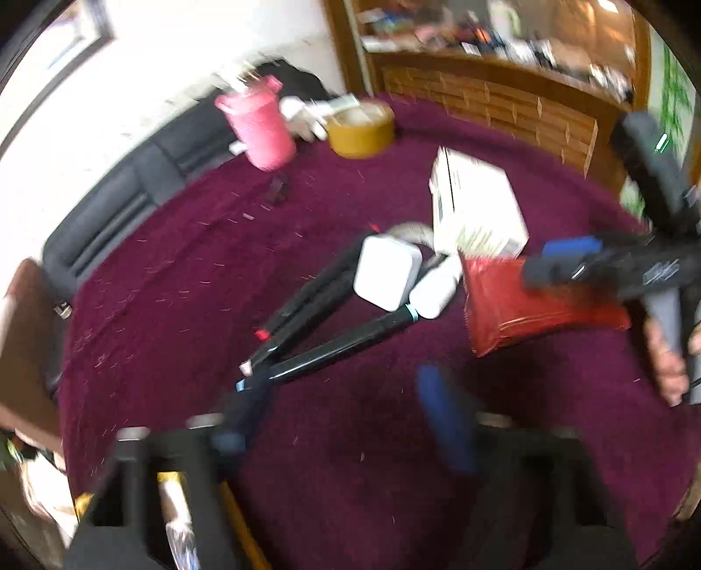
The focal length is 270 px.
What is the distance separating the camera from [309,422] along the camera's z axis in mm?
170

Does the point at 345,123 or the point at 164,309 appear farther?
the point at 345,123

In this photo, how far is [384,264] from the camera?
0.659 ft

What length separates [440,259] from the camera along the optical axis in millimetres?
206

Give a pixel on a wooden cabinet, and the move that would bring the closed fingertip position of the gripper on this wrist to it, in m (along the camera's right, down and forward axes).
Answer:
[504,105], offset (0.544, -0.689, 0.515)

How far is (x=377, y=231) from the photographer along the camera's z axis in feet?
0.845

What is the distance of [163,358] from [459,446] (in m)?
0.279

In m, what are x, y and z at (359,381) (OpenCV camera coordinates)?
(0.008, 0.062, 0.181)

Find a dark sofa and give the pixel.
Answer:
[110, 219]

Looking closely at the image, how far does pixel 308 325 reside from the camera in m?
0.207

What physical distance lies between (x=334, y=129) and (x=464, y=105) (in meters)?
0.811

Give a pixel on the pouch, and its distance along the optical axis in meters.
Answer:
[526,307], 0.151 meters

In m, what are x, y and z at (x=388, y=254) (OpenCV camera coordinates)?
(0.029, -0.029, 0.197)

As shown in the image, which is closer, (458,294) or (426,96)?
(458,294)

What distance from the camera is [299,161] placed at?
379mm

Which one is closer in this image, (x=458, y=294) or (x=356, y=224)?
(x=458, y=294)

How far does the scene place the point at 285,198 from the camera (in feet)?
1.069

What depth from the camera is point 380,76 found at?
3.467 feet

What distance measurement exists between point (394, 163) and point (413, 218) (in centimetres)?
11.7

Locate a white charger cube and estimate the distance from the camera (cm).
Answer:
(386, 272), 20.2 cm

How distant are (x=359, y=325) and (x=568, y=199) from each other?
0.984ft
